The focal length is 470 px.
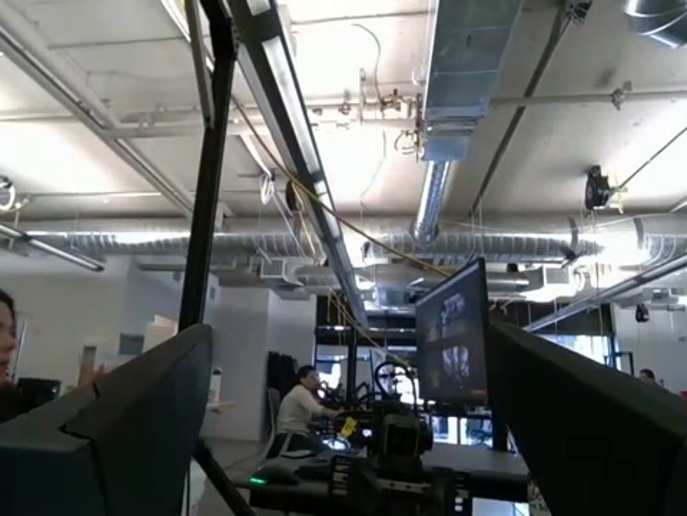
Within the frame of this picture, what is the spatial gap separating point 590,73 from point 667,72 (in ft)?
1.378

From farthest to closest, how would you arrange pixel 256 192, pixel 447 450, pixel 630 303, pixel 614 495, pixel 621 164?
pixel 630 303 → pixel 256 192 → pixel 621 164 → pixel 447 450 → pixel 614 495

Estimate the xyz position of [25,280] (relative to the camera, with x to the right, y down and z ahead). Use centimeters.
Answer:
(-372.0, 25.9, 514.2)

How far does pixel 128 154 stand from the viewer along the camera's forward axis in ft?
11.203

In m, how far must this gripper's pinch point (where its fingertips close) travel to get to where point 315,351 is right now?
5.615

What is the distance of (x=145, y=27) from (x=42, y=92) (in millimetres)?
1084

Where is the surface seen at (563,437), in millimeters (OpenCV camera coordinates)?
(37, 31, 82)

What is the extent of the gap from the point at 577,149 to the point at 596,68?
86.9 centimetres

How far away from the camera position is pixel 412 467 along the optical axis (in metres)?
0.612

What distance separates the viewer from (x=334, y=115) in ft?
9.747

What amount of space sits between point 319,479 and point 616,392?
127.9 cm

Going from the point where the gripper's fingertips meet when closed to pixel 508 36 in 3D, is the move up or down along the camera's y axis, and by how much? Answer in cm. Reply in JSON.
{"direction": "up", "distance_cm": 97.0}

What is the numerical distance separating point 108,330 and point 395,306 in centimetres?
335.1

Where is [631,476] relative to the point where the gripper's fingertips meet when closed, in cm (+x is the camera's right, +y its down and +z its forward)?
(3.8, 1.2, -4.2)

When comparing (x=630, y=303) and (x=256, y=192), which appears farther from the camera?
(x=630, y=303)

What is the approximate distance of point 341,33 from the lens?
2538mm

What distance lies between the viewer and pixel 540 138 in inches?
136.65

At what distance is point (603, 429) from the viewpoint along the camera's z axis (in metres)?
0.073

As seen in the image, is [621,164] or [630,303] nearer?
[621,164]

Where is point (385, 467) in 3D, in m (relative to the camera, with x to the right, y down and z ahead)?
(0.054, 0.275, 0.611)

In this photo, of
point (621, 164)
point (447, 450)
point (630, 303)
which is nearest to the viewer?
point (447, 450)

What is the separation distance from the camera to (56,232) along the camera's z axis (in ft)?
15.102

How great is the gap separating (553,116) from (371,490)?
3.270m

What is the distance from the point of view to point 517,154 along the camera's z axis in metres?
3.654

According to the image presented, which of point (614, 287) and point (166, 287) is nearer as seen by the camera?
point (614, 287)

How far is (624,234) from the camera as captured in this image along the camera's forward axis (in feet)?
13.800

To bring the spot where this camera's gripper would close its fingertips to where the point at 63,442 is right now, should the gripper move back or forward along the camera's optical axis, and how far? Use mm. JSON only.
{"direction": "back", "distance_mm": 56}
